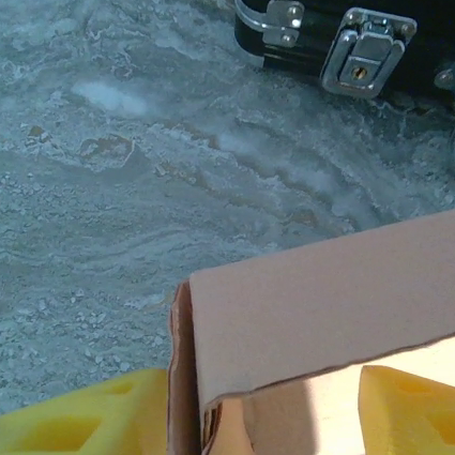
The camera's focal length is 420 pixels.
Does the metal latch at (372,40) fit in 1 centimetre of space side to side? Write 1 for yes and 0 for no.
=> 0
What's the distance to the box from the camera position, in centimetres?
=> 6.0 centimetres
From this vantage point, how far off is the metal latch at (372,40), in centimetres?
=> 15.0 centimetres
